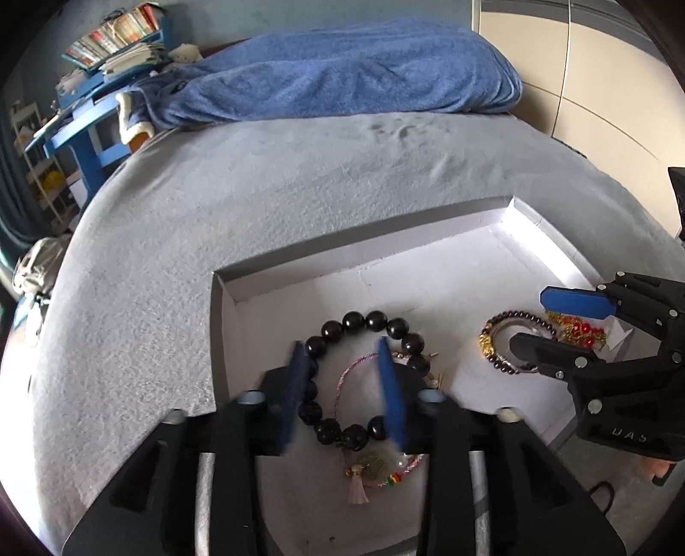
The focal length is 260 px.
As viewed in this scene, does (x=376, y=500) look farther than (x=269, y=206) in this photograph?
No

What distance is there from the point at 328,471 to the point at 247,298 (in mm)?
135

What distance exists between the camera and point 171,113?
0.527 m

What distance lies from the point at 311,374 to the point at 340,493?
74mm

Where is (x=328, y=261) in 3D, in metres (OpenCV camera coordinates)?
(-0.011, -0.016, 0.200)

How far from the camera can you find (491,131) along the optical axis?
54.1 cm

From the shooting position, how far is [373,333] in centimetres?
17.3

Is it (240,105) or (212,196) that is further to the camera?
(240,105)

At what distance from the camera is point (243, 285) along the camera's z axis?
0.604 ft

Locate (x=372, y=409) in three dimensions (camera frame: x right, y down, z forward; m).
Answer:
(0.017, 0.073, 0.139)

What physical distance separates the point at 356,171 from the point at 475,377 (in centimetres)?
29.3

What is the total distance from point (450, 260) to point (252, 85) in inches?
30.36

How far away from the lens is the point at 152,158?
16.67 inches

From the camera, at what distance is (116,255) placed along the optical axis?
237 millimetres

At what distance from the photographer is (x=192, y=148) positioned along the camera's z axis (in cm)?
48.6

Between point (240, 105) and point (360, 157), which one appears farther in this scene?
point (240, 105)

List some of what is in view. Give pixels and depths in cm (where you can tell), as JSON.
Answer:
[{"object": "shallow white tray", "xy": [437, 274], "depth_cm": 20.4}, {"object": "wardrobe", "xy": [600, 77]}, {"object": "dark small-bead bracelet", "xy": [501, 338]}, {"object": "blue blanket", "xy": [343, 73], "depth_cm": 59.9}, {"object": "pink cord bracelet", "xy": [355, 377]}, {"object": "black bead bracelet", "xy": [373, 321]}]

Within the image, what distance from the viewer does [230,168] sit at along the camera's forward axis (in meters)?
0.372
